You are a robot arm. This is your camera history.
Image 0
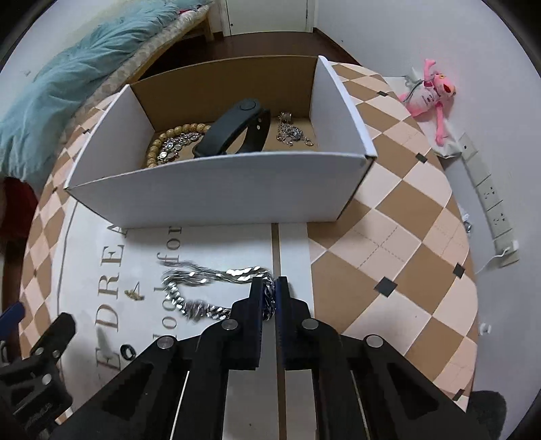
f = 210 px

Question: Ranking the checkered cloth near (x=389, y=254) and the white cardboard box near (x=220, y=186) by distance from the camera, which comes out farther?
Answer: The checkered cloth.

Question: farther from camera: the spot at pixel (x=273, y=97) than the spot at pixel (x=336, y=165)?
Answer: Yes.

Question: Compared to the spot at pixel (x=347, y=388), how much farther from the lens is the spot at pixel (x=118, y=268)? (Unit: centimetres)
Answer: 9 cm.

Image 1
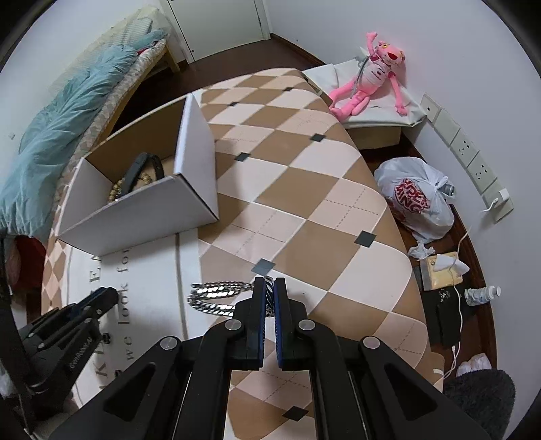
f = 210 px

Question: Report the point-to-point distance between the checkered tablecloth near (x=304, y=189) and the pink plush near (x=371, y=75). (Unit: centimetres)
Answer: 67 cm.

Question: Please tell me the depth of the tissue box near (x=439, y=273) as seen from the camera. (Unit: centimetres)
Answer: 42 cm.

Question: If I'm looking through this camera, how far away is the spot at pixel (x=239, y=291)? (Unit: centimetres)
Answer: 16 cm.

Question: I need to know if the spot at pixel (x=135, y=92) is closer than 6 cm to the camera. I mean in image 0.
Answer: No.

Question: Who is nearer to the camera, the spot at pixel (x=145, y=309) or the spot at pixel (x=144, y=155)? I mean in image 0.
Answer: The spot at pixel (x=145, y=309).

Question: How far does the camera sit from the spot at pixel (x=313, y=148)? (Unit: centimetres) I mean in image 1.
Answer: 20 cm.

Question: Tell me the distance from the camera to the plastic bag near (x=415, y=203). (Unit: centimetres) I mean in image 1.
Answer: 44 cm.

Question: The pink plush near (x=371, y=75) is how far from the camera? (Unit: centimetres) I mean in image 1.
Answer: 50 cm.

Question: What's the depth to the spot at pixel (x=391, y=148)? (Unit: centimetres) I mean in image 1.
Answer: 66 cm.

